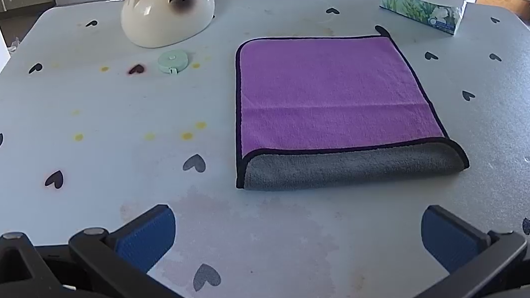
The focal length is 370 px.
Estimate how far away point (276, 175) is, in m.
0.424
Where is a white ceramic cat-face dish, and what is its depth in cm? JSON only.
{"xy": [168, 12], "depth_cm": 58.1}
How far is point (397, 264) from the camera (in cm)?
36.6
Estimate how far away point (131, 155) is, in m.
0.444
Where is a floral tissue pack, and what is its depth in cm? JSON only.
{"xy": [424, 3], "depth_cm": 70.1}
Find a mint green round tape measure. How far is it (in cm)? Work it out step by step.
Pixel: (173, 62)
Edges: (157, 64), (189, 59)
Size in the image = √((189 - 157)² + (64 - 59)²) = 32 px
True size ≈ 5.2 cm
Depth = focal length · true size / size in the image = 370 · 5.2 / 32 = 60.1 cm
